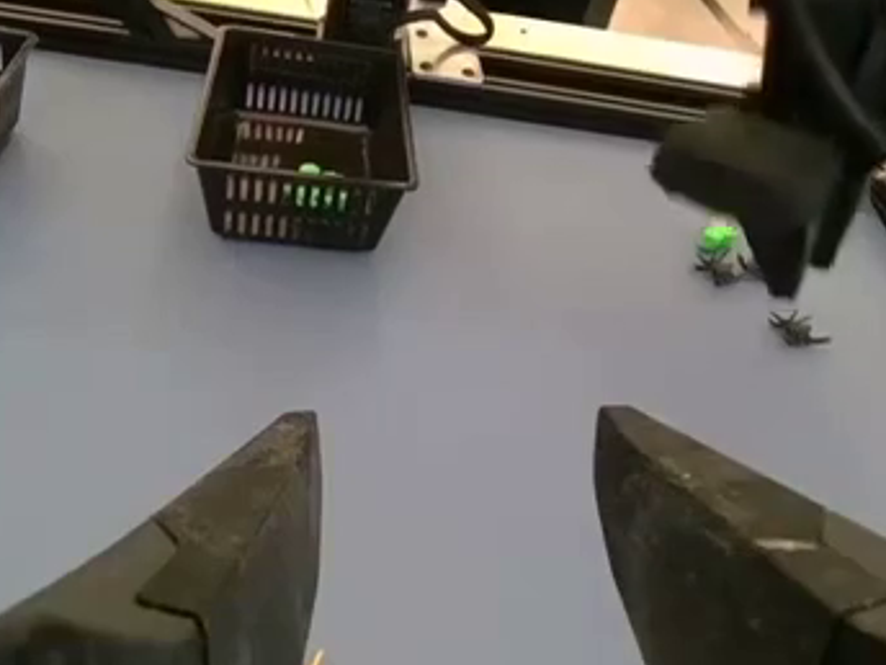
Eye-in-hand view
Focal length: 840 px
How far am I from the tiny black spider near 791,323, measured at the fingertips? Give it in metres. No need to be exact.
I estimate 0.41 m.

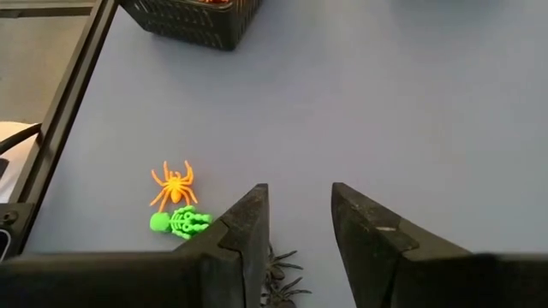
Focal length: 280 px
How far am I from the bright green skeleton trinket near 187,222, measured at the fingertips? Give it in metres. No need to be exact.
I estimate 0.08 m.

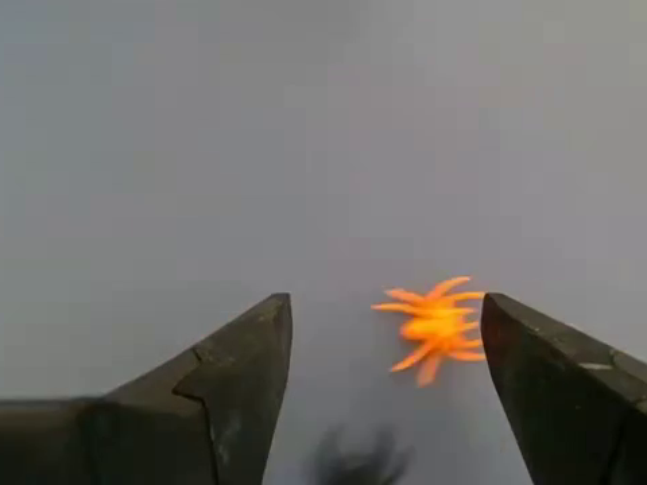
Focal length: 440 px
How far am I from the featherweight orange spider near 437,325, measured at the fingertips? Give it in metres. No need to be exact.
I estimate 0.03 m.

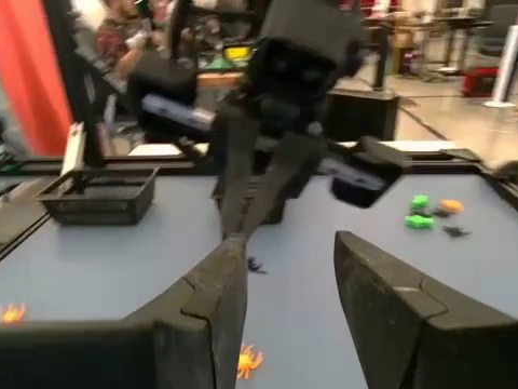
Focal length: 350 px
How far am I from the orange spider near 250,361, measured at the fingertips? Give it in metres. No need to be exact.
I estimate 0.23 m.

